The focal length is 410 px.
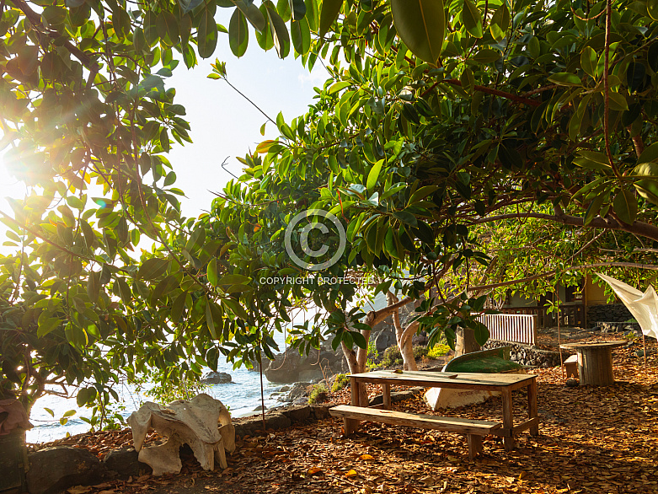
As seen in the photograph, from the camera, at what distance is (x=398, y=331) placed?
7.07m

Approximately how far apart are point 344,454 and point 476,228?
3.99 m

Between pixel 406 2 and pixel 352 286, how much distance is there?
219 centimetres

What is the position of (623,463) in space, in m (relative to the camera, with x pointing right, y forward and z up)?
(2.33, 3.32, -1.72)

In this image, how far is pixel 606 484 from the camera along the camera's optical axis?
2.94 m

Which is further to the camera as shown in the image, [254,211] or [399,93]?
[254,211]

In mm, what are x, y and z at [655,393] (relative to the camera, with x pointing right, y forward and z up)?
(4282, 5515, -1922)

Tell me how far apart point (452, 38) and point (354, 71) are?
0.48m

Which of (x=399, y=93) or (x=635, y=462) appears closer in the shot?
(x=399, y=93)

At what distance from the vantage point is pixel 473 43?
186 cm

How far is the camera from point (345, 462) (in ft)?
11.6

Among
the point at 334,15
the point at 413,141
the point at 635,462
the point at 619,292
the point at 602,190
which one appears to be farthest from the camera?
the point at 619,292

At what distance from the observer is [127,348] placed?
292 centimetres

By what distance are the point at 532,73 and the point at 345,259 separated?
135 centimetres

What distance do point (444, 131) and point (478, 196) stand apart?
1.15 meters

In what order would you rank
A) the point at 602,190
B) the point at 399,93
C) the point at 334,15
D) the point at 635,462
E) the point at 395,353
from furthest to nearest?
the point at 395,353, the point at 635,462, the point at 399,93, the point at 602,190, the point at 334,15

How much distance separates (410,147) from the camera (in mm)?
2177

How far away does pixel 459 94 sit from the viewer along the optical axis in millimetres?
1853

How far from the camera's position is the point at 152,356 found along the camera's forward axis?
10.4 ft

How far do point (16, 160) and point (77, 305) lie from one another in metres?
0.49

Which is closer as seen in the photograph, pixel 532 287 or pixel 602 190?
pixel 602 190

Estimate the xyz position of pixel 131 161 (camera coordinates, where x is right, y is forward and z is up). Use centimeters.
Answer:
(-69, 141, 30)

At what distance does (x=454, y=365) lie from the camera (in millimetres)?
5566
